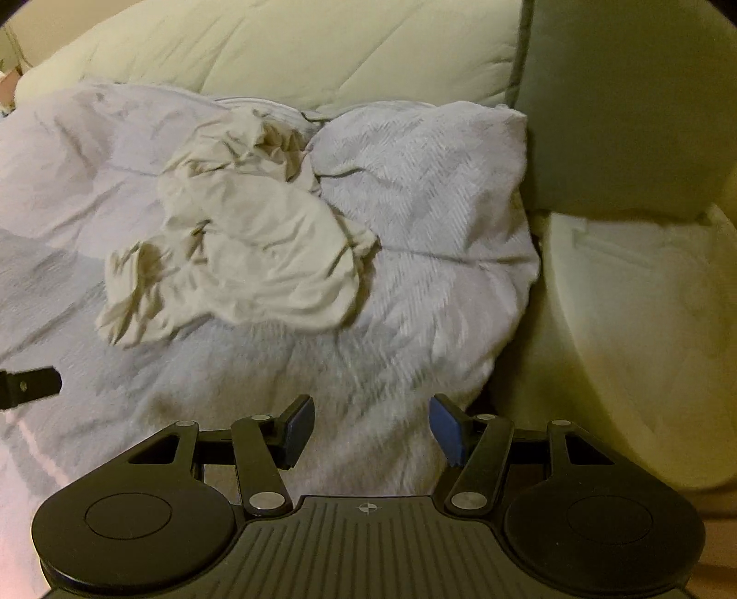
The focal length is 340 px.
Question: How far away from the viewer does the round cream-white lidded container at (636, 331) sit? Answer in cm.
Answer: 29.5

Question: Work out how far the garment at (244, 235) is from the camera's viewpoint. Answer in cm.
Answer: 31.0

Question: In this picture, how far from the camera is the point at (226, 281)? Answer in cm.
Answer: 30.7

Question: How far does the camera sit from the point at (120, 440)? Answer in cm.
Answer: 28.5

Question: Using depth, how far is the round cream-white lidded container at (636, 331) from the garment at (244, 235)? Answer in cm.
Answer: 43.0

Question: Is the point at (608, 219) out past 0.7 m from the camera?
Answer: no

